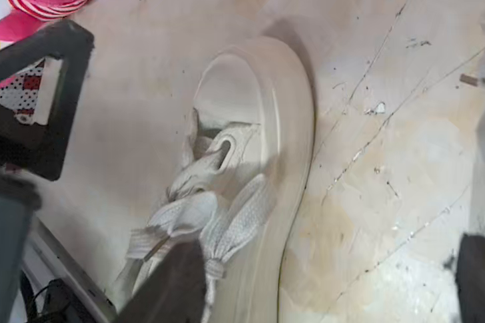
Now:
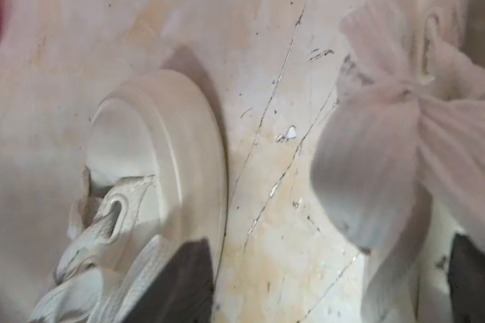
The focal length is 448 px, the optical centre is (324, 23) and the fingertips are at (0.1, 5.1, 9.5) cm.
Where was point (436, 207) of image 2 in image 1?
out of view
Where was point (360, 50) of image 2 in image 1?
out of view
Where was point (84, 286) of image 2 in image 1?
[196, 205]
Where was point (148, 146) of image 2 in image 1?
[257, 99]
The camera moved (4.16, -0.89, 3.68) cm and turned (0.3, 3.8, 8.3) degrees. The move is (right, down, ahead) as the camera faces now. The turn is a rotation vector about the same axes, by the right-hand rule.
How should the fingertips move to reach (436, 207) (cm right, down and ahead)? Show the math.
Match in image 1: out of view, so can't triangulate
Depth by eye ≈ 9.2 cm
Right of the camera ≈ 2.3 cm
Down from the camera ≈ 3.5 cm
Offset = (right, down, depth) - fingertips = (2.3, 3.5, 9.2) - (0.1, 5.1, 9.5) = (2.2, -1.6, -0.3) cm
Is that point where the fingertips would close? maybe
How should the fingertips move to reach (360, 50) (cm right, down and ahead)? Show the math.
Match in image 1: out of view, so can't triangulate
Depth by eye ≈ 11.5 cm
Right of the camera = (x - centre x) * depth / focal length = (360 - 324) * 11.5 / 448 = 0.9 cm
Down from the camera = (y - centre y) * depth / focal length = (50 - 23) * 11.5 / 448 = 0.7 cm
Offset = (right, down, depth) - fingertips = (0.9, 0.7, 11.5) - (0.1, 5.1, 9.5) = (0.8, -4.4, 2.0) cm
Is that point where the fingertips would close? no
